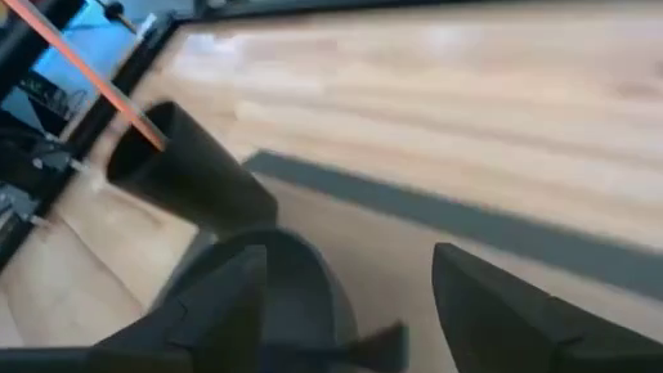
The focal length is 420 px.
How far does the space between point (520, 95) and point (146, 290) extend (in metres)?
0.388

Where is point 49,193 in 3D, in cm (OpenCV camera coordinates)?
(-45.6, 1.1, 65.1)

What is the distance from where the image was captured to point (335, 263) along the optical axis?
321 millimetres

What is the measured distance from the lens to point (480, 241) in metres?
0.274

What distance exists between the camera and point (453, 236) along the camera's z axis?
11.19 inches

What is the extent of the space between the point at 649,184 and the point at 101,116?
74.4 cm

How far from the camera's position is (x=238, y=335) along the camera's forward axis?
0.077m

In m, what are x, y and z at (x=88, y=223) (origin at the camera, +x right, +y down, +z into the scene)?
(-0.336, 0.051, 0.558)

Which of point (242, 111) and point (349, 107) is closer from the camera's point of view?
point (349, 107)

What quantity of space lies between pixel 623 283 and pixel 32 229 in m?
0.760

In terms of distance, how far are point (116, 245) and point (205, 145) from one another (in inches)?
10.81

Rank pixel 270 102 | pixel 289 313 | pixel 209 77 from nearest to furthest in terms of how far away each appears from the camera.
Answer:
pixel 289 313 → pixel 270 102 → pixel 209 77

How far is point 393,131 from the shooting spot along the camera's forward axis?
35.8 cm

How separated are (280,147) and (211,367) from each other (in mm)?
369

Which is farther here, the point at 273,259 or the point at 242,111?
the point at 242,111

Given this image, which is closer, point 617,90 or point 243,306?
point 243,306

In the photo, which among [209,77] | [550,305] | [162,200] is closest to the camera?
[550,305]

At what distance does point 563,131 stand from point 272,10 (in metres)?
0.420

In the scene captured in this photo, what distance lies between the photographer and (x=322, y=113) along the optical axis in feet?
1.373

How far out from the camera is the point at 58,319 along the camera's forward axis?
47.7 cm

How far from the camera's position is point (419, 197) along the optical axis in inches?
12.33

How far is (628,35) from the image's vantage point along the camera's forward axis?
29.7 cm

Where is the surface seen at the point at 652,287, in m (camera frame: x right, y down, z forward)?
(0.164, 0.052, 0.218)
